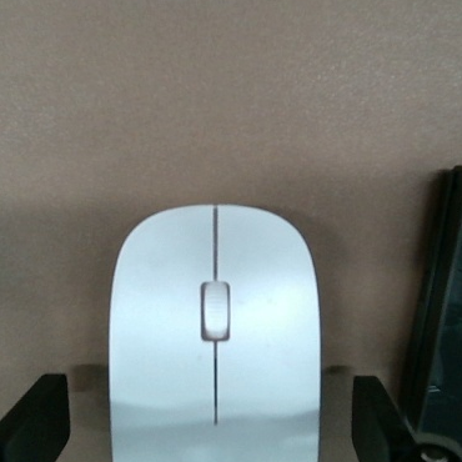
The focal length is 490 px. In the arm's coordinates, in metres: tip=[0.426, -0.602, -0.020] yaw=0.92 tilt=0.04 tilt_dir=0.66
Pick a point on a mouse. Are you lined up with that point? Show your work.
Mouse: at (214, 366)
Where the gripper would land: (210, 404)
Error right in the image ≈ 0.002 m
Error up in the image ≈ 0.028 m
Image right, in the arm's axes = (cos(yaw), sin(yaw)) = (cos(0.92), sin(0.92)) = (0.606, 0.796)
Image up, in the arm's axes = (-sin(yaw), cos(yaw)) = (-0.796, 0.606)
Move = error right × image right + error up × image up = 0.002 × (0.606, 0.796) + 0.028 × (-0.796, 0.606) = (-0.021, 0.019) m
New position = tip + move = (0.426, -0.602) + (-0.021, 0.019) = (0.405, -0.583) m
Length of the move = √((-0.021)² + 0.019²) = 0.028 m
Lined up (within 0.02 m)? 0.028 ≥ 0.02, so no
